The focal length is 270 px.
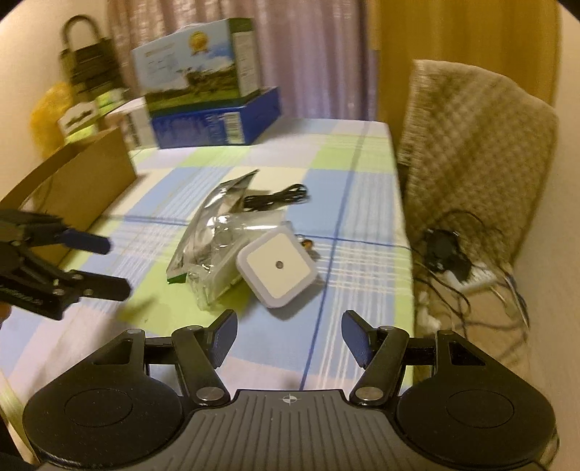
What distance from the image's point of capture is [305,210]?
0.38m

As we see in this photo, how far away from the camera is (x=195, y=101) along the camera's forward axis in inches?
20.47

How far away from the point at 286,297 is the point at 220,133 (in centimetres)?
46.9

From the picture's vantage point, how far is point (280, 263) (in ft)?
0.85

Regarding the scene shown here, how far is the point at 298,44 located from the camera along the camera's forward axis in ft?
3.89

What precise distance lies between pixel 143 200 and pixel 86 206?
120 millimetres

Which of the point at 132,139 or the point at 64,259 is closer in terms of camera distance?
the point at 64,259

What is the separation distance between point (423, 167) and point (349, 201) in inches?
13.67

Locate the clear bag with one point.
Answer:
(221, 254)

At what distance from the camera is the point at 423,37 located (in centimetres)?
42.8

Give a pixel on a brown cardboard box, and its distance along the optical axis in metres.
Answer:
(80, 188), 0.377 metres

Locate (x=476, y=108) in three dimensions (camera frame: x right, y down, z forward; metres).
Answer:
(0.443, -0.334, 0.461)

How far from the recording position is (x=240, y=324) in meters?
0.26

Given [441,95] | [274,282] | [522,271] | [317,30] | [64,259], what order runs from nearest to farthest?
[274,282]
[64,259]
[441,95]
[522,271]
[317,30]

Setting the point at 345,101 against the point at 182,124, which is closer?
the point at 182,124

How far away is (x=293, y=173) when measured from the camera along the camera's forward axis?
18.12 inches

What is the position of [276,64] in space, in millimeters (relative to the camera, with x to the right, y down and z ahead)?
(-74, -1079, 1304)

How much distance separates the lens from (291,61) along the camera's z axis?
4.161 feet

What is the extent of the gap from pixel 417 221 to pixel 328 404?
2.405ft
